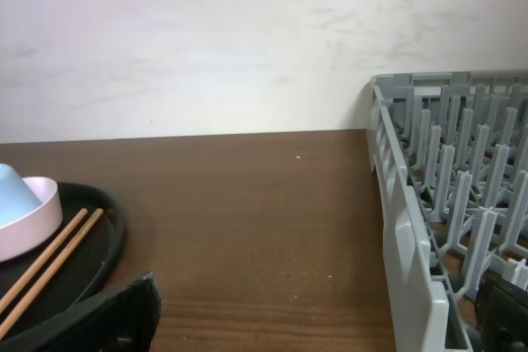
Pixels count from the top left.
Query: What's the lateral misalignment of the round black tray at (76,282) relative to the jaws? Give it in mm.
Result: left by 235 millimetres
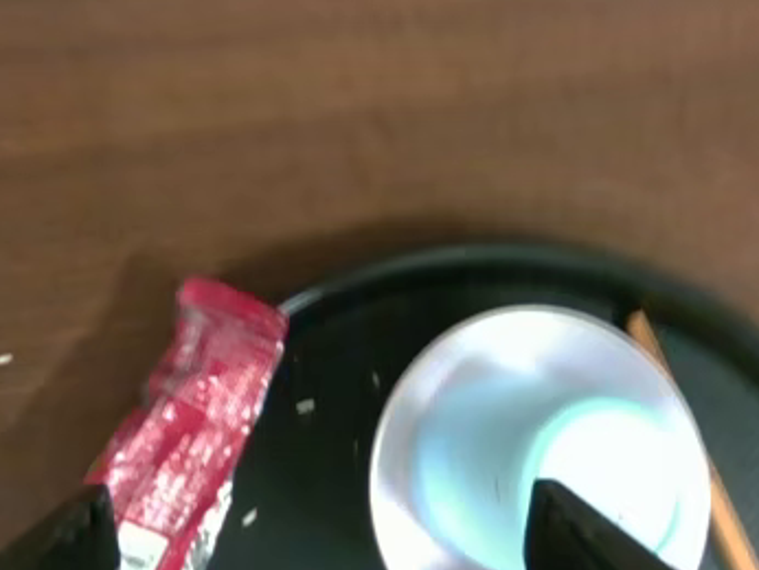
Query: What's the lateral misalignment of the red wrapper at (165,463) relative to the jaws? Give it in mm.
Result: left by 56 millimetres
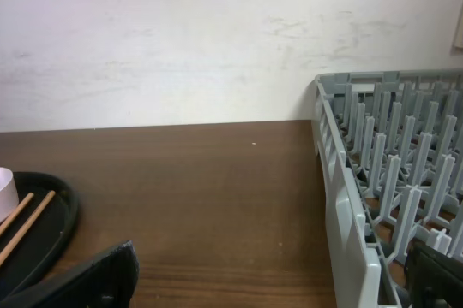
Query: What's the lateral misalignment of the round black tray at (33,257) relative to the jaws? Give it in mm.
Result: left by 266 millimetres
